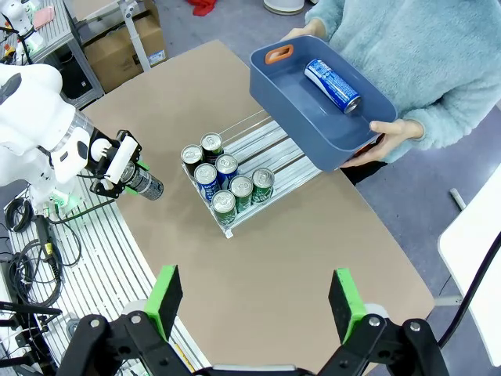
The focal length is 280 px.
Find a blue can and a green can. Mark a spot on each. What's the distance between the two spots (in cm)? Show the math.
Blue can: pixel (206, 174), depth ≈ 62.8 cm
Green can: pixel (223, 200), depth ≈ 60.8 cm
Difference in the image plane ≈ 7.1 cm
Depth difference = 62.8 - 60.8 = 2.0 cm
Distance = √(difference in the image plane² + depth difference²) = √(7.1² + 2.0²) = 7.4 cm
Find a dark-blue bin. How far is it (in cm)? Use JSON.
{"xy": [341, 136], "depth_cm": 59.2}
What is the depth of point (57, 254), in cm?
81.2
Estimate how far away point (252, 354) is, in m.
0.620
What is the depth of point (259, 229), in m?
0.729
